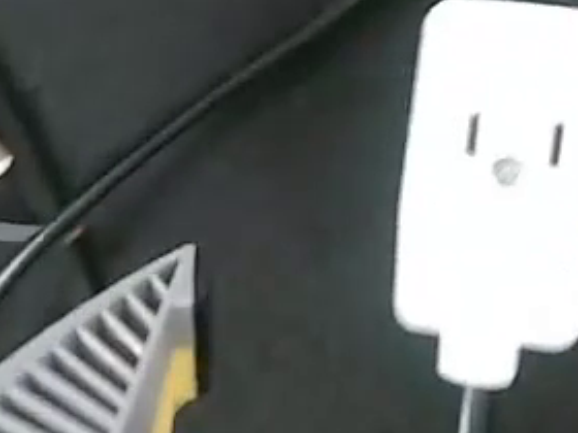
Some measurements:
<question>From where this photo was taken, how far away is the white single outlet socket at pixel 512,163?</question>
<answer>roughly 5.6 inches</answer>
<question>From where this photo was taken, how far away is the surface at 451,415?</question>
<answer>roughly 6.4 inches</answer>
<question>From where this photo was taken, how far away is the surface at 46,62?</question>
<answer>roughly 6.5 inches</answer>
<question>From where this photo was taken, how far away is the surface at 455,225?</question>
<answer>roughly 5.7 inches</answer>
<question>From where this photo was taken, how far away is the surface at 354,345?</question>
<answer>roughly 6.4 inches</answer>
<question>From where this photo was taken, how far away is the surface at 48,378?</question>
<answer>roughly 3.9 inches</answer>
